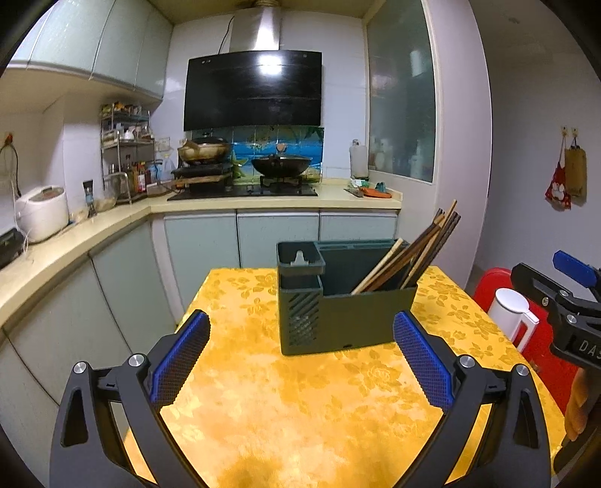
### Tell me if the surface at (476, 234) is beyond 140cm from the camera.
no

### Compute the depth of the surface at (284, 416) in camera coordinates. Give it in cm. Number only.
23.7

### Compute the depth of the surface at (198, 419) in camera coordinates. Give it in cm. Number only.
21.6

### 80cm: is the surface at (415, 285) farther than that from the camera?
no

